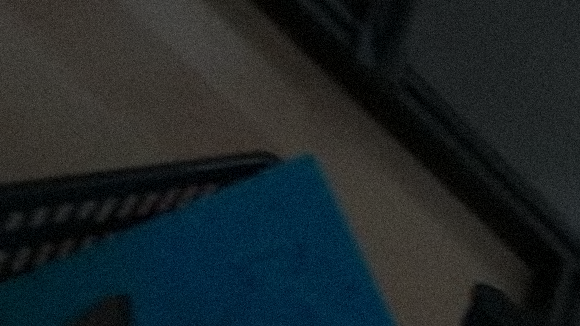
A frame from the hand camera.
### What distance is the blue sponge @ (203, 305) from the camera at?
about 0.202 meters

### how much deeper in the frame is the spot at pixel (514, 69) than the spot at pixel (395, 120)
about 1.750 meters

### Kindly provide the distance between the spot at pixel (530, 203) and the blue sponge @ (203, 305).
about 0.215 meters

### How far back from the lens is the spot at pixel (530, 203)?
about 0.362 meters

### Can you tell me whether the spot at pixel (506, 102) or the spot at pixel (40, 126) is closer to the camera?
the spot at pixel (40, 126)

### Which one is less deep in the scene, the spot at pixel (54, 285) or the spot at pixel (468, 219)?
the spot at pixel (54, 285)

